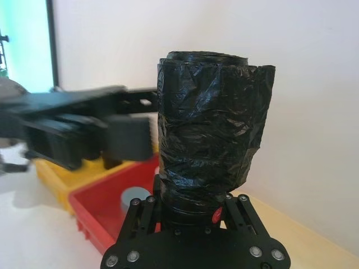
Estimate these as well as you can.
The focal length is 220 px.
camera range to the spot at x=272, y=12 (centimetres) ... 38.0
sensor-to-spot at x=62, y=207 distance (centimetres) ... 42.6
camera depth of the spot at x=286, y=241 (centimetres) ... 39.4
